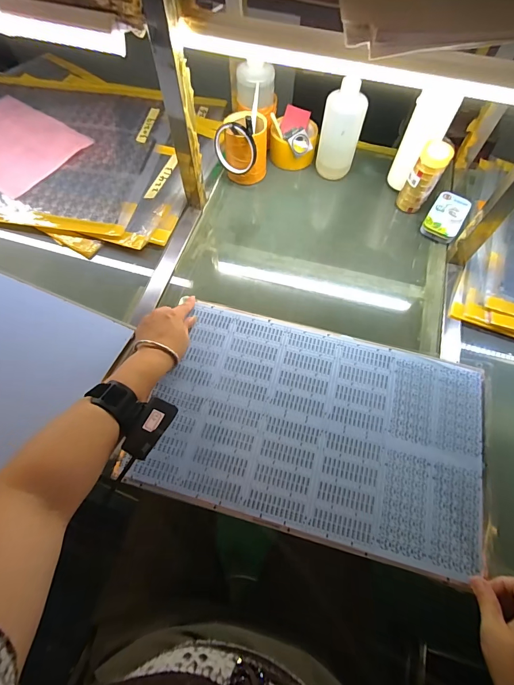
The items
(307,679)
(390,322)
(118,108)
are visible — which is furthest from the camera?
(118,108)

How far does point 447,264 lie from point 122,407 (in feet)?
1.96

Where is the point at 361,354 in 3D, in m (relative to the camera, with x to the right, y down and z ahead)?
(0.167, 0.020, 0.535)

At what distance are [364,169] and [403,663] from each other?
3.788ft

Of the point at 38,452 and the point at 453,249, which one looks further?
the point at 453,249

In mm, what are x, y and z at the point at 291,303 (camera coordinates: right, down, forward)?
(60, -69, 590)

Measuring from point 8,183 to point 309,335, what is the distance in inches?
25.48

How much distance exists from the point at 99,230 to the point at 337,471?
1.880ft

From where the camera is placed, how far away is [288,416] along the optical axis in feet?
1.61

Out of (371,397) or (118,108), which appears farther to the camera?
(118,108)

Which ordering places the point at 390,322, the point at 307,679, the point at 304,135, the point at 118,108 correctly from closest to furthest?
the point at 307,679 < the point at 390,322 < the point at 304,135 < the point at 118,108

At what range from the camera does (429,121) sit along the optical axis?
0.58 meters

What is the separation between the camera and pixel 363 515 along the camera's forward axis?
17.28 inches

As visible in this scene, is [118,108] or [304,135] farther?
[118,108]

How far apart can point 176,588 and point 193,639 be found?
114mm

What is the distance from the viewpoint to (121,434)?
0.38 m

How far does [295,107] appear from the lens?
26.48 inches

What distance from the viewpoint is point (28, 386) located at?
0.81m

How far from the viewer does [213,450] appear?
0.47 metres

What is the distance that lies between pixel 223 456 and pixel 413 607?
2.577 feet

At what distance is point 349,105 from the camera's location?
57.6 cm

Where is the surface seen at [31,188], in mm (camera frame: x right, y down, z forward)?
(-438, -300, 650)

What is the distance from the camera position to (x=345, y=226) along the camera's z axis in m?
0.76
